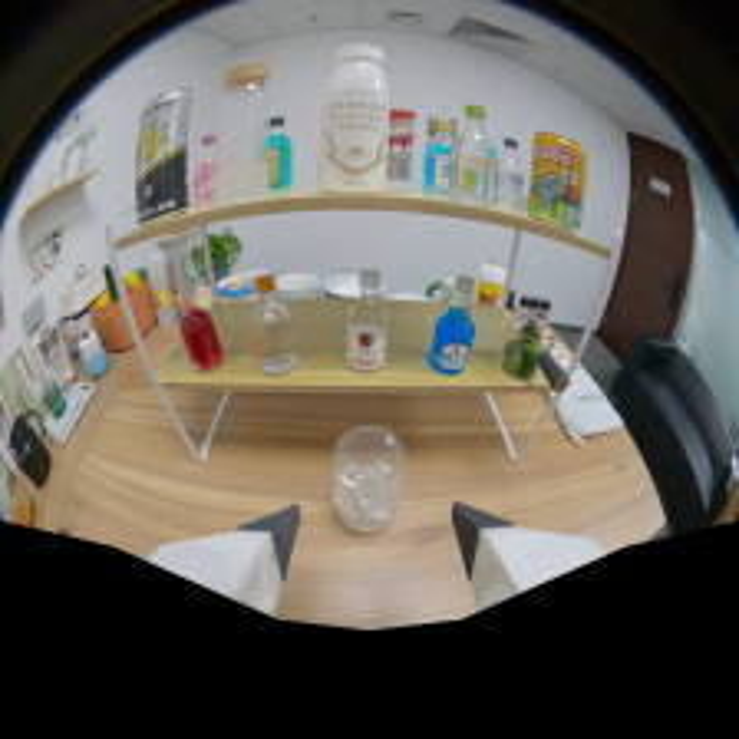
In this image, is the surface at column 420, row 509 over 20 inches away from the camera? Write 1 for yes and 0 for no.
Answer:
0
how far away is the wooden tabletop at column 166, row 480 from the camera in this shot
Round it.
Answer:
~33 centimeters
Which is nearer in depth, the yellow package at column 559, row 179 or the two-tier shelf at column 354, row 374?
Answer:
The yellow package
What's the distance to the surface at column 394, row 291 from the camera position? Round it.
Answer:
~212 centimeters
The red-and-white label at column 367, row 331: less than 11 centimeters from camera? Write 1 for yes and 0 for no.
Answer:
0
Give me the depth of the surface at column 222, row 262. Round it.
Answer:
~126 centimeters
